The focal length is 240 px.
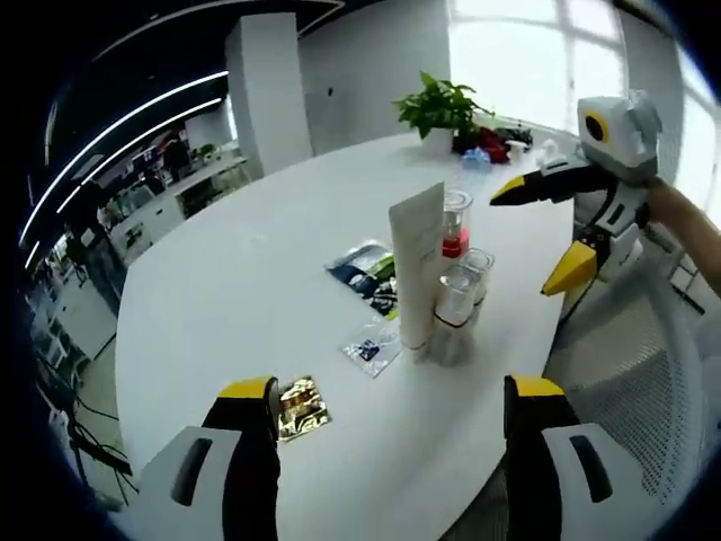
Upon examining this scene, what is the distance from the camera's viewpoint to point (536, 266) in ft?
1.160

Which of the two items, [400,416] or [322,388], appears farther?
[322,388]

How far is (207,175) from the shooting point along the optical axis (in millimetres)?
1621

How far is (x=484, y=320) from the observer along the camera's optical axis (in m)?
0.288

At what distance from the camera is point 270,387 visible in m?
0.091

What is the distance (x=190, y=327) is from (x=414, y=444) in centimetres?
39.1

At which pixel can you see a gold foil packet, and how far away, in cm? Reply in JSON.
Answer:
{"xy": [296, 407], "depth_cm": 22.0}

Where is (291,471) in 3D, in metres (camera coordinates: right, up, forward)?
(-0.092, -0.192, 0.165)

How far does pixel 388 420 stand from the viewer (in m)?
0.207

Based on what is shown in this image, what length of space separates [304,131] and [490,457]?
3.120 meters

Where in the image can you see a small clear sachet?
[373, 349]

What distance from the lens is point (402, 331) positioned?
0.224 m

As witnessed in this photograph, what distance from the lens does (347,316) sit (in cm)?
31.3

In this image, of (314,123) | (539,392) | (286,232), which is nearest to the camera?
(539,392)

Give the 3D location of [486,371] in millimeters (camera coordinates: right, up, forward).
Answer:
(114, -105, 236)

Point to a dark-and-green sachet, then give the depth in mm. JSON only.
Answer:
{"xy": [366, 273], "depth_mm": 369}

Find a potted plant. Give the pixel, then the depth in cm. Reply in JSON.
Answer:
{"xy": [442, 104], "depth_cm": 77.6}

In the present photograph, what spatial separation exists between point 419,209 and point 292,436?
245mm

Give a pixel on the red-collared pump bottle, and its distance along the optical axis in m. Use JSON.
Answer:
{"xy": [453, 225], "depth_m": 0.193}

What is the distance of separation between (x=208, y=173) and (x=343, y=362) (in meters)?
2.464

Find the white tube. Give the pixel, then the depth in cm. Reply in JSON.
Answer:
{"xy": [415, 273], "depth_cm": 16.6}

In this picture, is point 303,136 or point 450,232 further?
point 303,136

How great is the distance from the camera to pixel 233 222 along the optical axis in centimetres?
59.2
